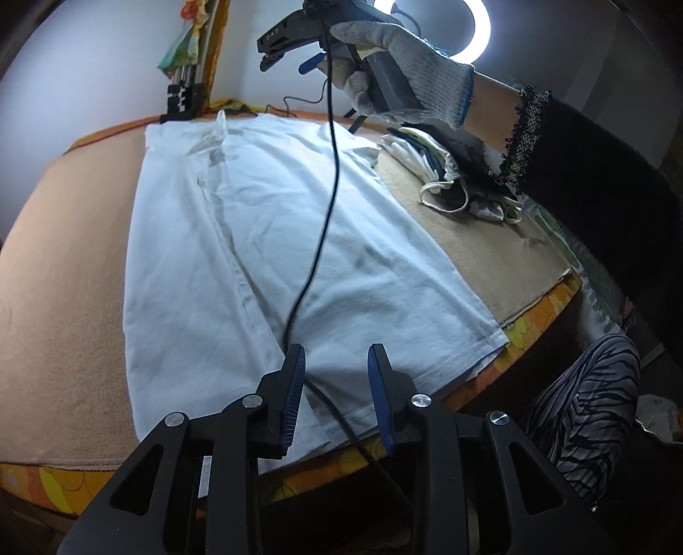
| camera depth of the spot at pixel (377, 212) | 28.9 cm. |
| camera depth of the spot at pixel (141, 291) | 14.8 cm. |
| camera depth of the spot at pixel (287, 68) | 40.2 cm. |
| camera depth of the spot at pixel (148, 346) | 12.8 cm. |
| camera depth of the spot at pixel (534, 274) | 35.1 cm. |
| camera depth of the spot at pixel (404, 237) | 27.3 cm. |
